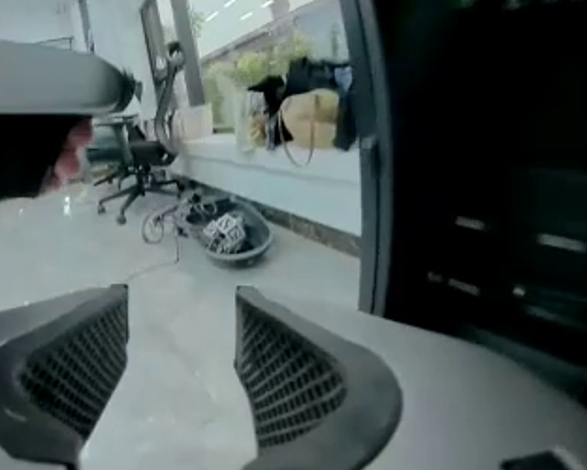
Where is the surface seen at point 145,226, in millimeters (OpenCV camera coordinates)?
(-834, -16, 1518)

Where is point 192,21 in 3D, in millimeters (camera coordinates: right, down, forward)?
(-675, -1649, 1711)

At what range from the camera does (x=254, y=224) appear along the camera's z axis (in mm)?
1320

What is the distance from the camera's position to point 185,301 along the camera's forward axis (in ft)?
3.218

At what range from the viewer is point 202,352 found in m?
0.797

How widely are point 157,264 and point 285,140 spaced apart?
77.8 cm

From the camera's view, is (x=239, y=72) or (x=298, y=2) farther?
(x=239, y=72)

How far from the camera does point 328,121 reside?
1012mm

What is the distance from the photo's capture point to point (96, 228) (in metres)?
1.475

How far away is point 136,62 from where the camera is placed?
2332mm

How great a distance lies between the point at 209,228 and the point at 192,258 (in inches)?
6.30

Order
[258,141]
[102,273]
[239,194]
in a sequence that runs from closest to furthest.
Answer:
[102,273]
[258,141]
[239,194]

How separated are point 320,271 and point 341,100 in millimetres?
617

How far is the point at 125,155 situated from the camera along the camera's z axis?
1.774 meters

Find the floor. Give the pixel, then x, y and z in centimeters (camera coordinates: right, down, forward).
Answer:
[140,305], at (-51.4, 27.8, 93.4)

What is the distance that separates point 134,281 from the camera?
41.66 inches

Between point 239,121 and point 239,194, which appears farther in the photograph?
point 239,194

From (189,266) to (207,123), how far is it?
4.443 ft
